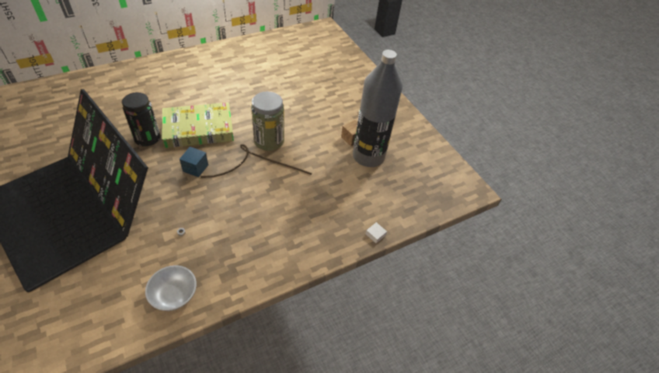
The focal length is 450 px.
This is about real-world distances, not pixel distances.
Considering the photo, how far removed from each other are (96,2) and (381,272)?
139.5 cm

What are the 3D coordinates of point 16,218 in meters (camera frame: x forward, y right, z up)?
(0.973, -0.679, -0.070)

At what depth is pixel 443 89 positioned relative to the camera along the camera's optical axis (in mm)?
2752

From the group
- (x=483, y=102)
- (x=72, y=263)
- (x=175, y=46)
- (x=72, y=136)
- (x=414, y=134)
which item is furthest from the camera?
(x=483, y=102)

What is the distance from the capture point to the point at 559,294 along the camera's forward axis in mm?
1898

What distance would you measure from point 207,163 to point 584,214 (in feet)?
6.21

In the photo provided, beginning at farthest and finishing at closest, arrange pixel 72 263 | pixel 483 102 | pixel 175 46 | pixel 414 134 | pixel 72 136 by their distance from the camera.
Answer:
pixel 483 102
pixel 175 46
pixel 414 134
pixel 72 136
pixel 72 263

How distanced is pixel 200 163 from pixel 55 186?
0.33 m

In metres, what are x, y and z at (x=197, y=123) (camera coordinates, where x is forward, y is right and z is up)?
(1.178, -0.346, 0.166)

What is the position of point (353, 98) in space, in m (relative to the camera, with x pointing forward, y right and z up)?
(1.340, 0.073, 0.264)

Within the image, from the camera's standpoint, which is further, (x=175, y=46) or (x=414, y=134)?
(x=175, y=46)

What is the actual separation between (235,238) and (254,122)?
0.30 meters

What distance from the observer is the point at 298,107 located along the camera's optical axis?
4.247ft

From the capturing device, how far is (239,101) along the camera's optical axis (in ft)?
4.24

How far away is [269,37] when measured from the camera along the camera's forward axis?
1.51 m

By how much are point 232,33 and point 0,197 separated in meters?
0.83

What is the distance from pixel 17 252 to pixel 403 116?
3.278 feet

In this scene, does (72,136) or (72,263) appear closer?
(72,263)

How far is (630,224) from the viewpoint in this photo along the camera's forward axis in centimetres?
217.3

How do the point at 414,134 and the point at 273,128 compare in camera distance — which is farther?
the point at 414,134

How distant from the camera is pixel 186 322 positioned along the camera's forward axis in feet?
2.84

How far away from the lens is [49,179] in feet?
3.44

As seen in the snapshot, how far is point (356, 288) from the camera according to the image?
184.7 centimetres
